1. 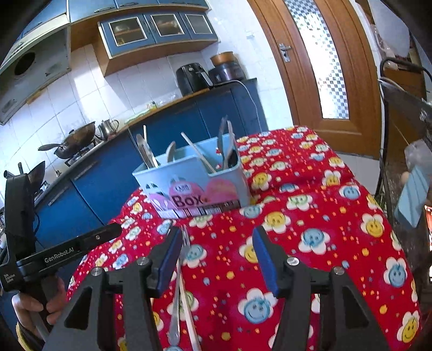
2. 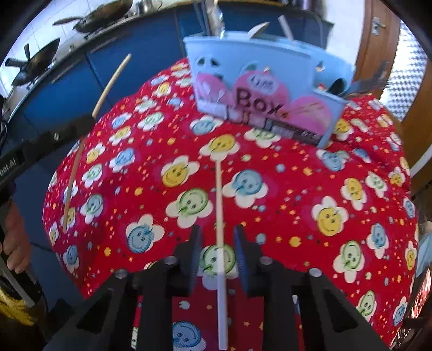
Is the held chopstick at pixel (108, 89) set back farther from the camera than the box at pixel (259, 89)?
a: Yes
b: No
b
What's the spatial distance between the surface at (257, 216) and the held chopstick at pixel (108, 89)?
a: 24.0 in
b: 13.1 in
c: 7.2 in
c
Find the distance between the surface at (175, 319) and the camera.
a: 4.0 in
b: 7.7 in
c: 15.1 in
a
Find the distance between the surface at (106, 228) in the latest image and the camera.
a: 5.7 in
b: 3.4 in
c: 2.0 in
a
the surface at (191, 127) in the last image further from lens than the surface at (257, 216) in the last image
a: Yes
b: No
a
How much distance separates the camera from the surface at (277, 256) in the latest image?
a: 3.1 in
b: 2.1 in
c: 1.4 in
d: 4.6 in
d
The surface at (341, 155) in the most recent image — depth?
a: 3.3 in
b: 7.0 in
b
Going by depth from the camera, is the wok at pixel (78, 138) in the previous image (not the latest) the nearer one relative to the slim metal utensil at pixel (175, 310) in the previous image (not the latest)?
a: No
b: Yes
a
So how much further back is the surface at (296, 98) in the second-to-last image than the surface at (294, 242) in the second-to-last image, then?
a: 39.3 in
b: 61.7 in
a
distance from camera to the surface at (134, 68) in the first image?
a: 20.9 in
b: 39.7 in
b
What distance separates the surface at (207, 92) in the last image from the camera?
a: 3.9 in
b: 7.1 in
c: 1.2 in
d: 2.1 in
b
